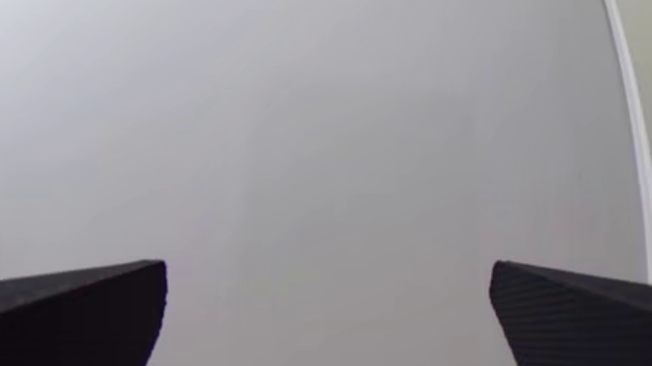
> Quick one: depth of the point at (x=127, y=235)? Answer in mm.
Looks like 580 mm.
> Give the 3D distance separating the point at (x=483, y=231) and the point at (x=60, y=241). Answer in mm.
Around 527 mm.
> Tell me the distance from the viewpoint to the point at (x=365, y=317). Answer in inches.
I'd estimate 22.9 in.
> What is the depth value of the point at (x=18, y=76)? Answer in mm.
620 mm, roughly.
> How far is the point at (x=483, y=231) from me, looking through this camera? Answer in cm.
The point at (x=483, y=231) sits about 62.3 cm away.
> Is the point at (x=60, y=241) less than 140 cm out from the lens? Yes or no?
Yes.
